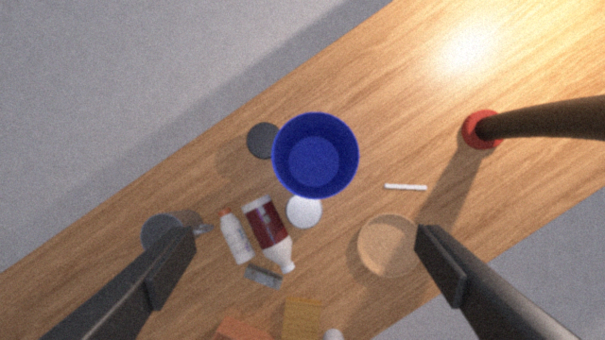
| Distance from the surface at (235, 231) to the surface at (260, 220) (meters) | 0.072 metres |
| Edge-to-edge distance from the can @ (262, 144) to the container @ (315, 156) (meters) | 0.016 metres |
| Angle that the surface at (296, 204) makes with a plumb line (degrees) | 90° |
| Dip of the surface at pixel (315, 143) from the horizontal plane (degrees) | 0° |
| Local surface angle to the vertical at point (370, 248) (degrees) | 89° |
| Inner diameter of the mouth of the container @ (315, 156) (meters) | 0.127 metres |
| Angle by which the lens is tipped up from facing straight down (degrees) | 2° |
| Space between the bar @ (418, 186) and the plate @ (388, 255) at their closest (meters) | 0.056 metres |
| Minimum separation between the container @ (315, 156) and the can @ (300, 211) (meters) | 0.009 metres |
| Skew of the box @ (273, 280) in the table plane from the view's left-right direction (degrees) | 20° |
